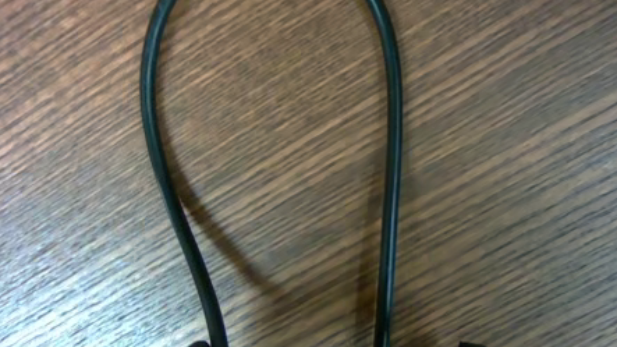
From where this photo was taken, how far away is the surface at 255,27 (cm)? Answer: about 11 centimetres
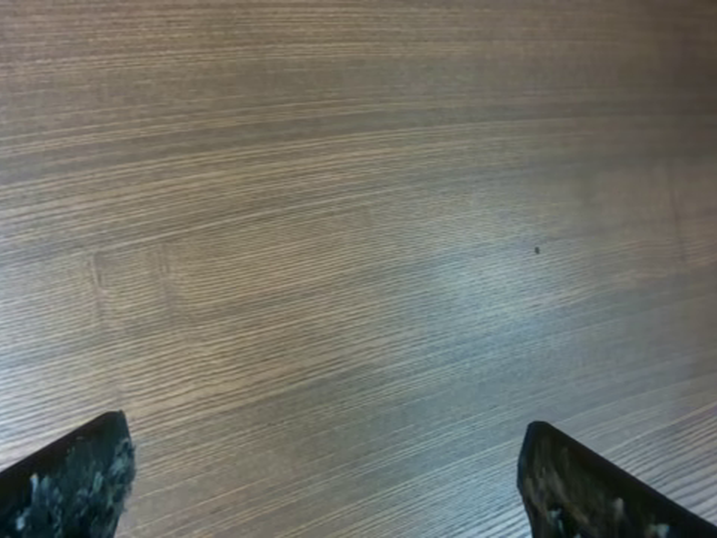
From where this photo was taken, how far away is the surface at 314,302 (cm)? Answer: about 31 centimetres
